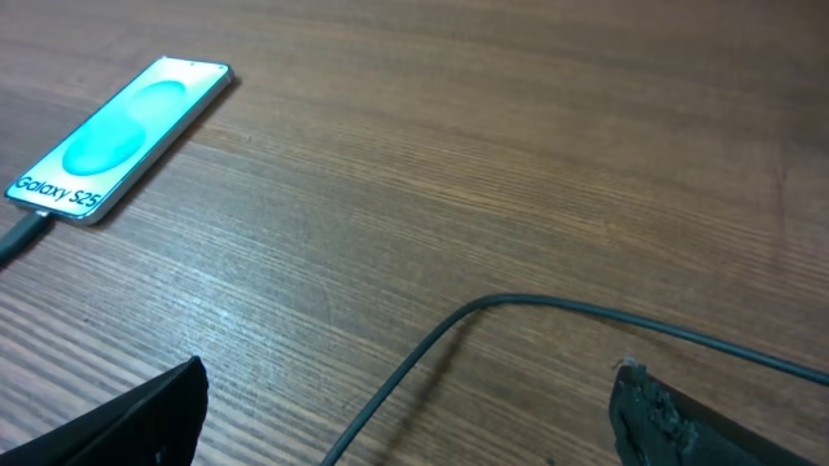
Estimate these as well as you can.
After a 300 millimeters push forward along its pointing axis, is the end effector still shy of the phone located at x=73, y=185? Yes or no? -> No
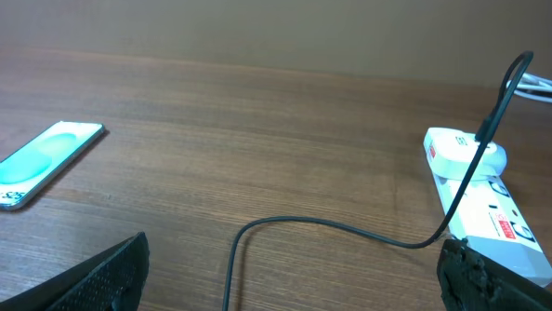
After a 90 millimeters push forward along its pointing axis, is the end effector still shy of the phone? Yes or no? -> Yes
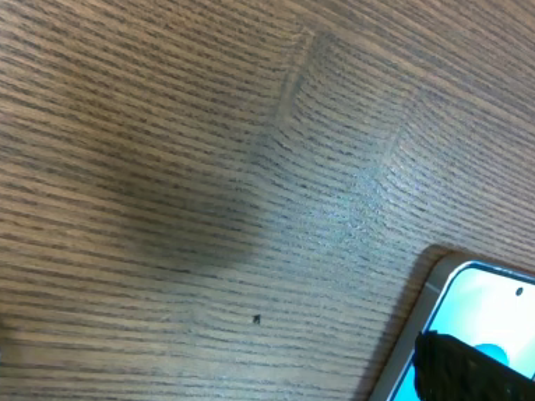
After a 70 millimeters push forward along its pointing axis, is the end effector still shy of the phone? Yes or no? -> No
